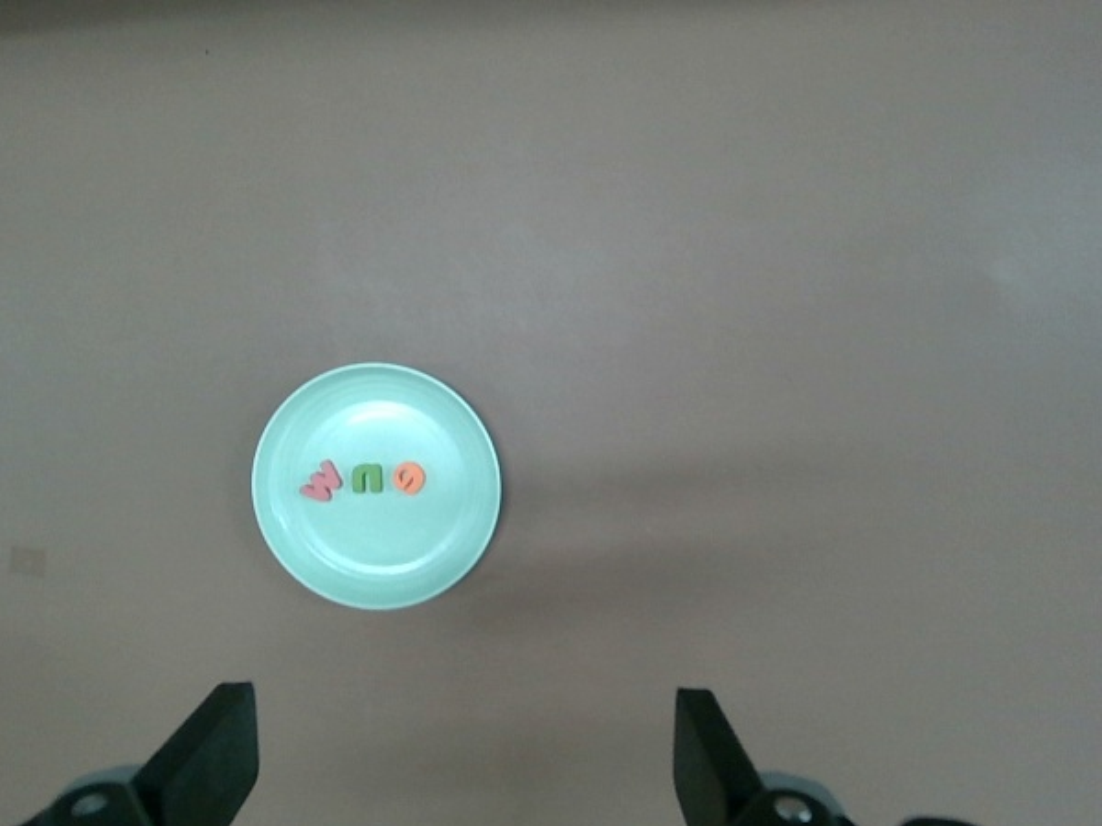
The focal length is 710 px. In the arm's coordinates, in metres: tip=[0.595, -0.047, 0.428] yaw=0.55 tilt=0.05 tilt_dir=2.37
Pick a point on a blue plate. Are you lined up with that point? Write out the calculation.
Blue plate: pixel (377, 481)
Going straight down, the gripper lands at: (507, 479)
Error right in the picture ≈ -0.106 m
Error up in the picture ≈ -0.001 m
Picture right, in the arm's axes = (cos(yaw), sin(yaw)) = (cos(0.55), sin(0.55)) = (0.853, 0.523)
Picture up, in the arm's axes = (-sin(yaw), cos(yaw)) = (-0.523, 0.853)
Move = error right × picture right + error up × picture up = -0.106 × (0.853, 0.523) + (-0.001) × (-0.523, 0.853) = (-0.090, -0.056) m
Goal = tip + move = (0.595, -0.047) + (-0.090, -0.056) = (0.505, -0.103) m
Length of the move = √((-0.090)² + (-0.056)²) = 0.106 m
Lined up (within 0.02 m)? 0.106 ≥ 0.02, so no
